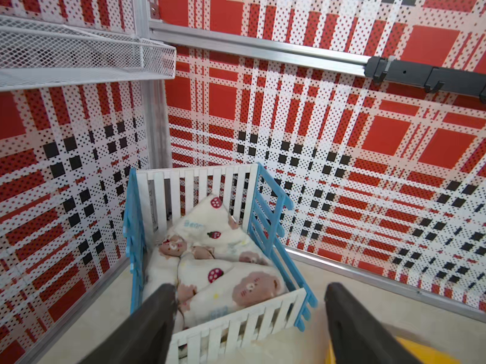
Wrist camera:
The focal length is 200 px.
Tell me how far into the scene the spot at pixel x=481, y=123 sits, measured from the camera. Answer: 36.0cm
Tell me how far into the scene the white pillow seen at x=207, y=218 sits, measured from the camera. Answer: 48.8cm
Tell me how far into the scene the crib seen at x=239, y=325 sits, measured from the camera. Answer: 32.8cm
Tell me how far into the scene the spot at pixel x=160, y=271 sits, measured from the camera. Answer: 42.1cm
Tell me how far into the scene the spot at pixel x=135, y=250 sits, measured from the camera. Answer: 34.7cm
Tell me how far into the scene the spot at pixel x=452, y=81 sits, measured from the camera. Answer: 31.0cm
